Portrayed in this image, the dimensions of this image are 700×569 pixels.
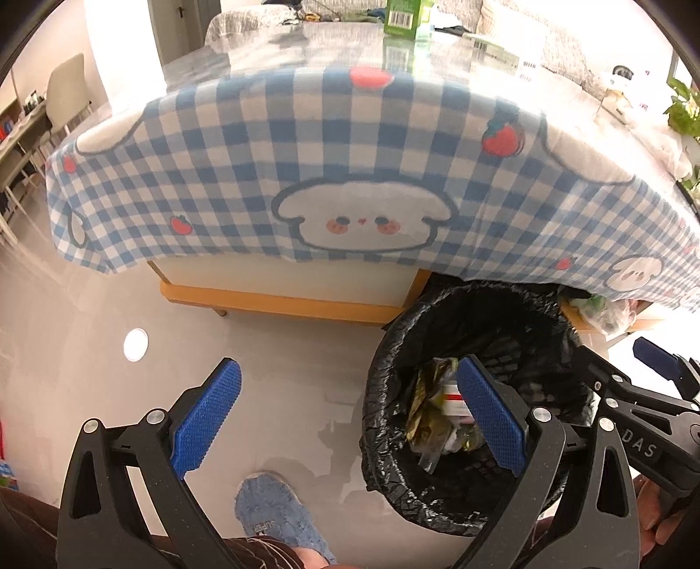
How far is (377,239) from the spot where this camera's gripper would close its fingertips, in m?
0.10

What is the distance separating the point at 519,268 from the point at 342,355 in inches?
14.51

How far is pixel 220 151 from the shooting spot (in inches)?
5.40

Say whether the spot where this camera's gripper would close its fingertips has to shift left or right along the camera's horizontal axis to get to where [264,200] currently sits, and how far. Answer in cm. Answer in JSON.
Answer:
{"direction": "left", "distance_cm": 5.7}

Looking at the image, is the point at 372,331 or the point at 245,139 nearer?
the point at 245,139

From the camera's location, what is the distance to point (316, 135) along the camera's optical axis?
129 millimetres

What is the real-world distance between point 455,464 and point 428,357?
0.603ft

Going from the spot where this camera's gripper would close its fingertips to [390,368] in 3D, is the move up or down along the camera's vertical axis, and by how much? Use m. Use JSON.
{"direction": "down", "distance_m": 0.038}

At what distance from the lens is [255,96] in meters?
0.11

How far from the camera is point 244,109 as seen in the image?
11.4 centimetres

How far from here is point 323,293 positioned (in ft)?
1.16

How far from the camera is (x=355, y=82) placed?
0.10m

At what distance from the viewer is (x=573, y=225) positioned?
0.15m

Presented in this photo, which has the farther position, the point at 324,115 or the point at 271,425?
the point at 271,425

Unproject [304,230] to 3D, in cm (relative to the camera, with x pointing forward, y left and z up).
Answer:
(19.9, 3.3, 4.3)

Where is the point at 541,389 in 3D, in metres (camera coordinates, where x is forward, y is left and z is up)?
(0.281, -0.268, -0.140)

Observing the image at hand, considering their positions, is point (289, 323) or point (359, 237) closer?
point (359, 237)

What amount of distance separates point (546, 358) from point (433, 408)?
0.624 ft

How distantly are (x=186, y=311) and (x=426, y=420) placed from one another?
0.55 meters

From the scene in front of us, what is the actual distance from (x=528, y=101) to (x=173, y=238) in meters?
0.30

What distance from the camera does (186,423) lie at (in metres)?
0.06

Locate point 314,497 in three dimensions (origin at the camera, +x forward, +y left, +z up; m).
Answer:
(0.360, 0.057, -0.363)

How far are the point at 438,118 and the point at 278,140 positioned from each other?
87 mm

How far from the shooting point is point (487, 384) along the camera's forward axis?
0.08m

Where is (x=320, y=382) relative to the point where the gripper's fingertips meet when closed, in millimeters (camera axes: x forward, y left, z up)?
(347, 50, -142)

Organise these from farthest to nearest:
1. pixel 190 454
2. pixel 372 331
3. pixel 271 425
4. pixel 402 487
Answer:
pixel 372 331 → pixel 271 425 → pixel 402 487 → pixel 190 454

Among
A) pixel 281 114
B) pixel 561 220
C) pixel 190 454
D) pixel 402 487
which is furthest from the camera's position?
pixel 402 487
